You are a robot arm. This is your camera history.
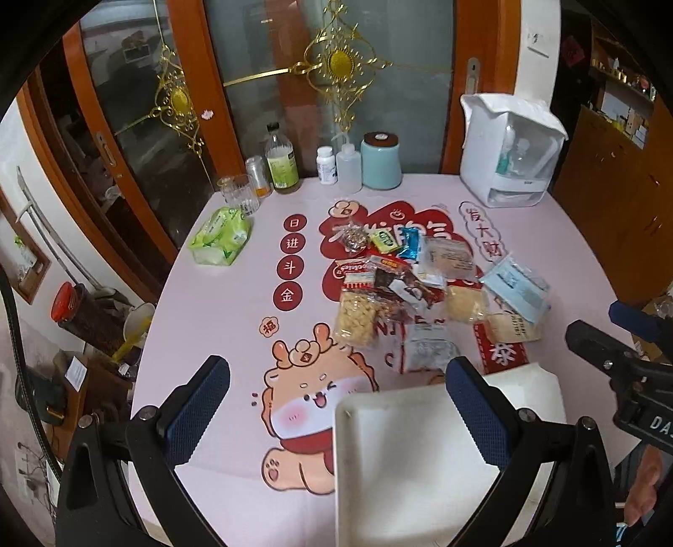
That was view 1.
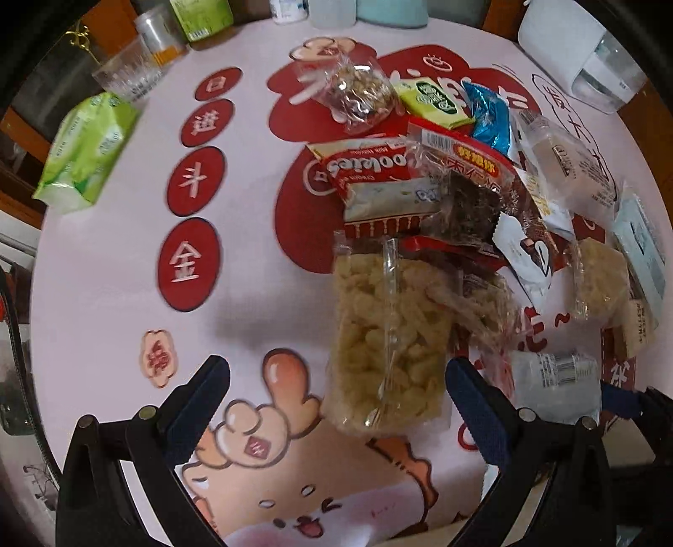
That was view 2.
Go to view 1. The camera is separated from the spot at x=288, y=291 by 18.5 inches.
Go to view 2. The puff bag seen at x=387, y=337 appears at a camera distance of 4.3 inches.
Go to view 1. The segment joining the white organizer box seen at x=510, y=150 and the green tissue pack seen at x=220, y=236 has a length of 28.2 inches.
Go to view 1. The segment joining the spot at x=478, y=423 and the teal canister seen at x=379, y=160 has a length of 23.8 inches.
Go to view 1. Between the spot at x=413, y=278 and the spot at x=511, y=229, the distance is 13.7 inches.
